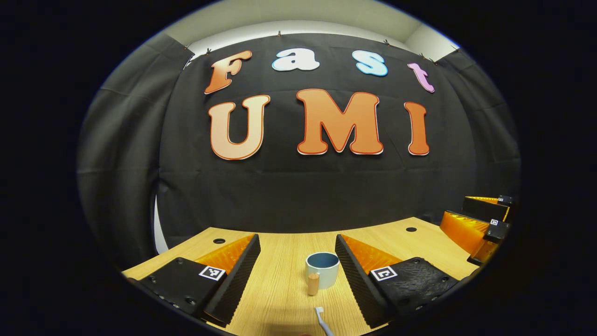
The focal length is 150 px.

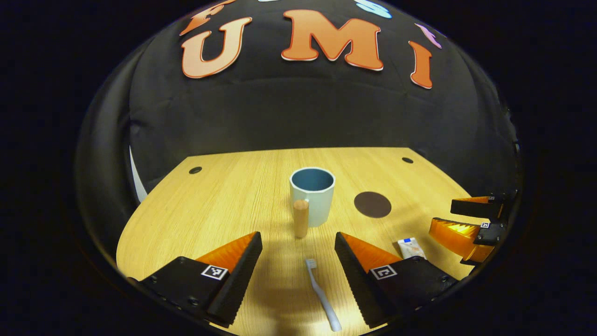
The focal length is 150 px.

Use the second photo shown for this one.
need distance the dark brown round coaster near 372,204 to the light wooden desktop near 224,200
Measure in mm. 365
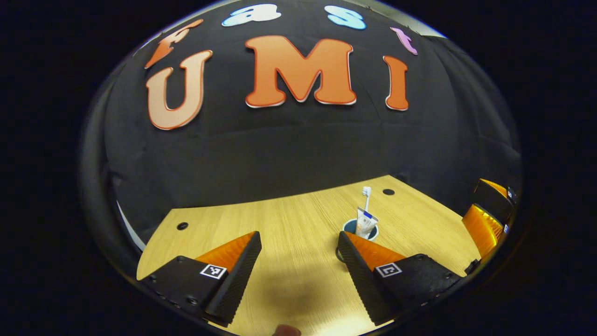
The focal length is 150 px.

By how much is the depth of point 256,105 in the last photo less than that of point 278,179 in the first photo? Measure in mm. 244
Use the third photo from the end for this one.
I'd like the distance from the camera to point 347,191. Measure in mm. 658
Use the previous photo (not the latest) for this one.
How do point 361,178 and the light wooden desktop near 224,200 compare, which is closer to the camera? light wooden desktop near 224,200
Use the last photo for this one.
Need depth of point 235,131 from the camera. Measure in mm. 441
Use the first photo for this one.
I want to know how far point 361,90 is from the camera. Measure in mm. 632
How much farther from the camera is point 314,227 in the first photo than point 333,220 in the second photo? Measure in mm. 381
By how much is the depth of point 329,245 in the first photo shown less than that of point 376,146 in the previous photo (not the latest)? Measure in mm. 133
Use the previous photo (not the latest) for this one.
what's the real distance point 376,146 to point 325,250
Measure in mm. 606
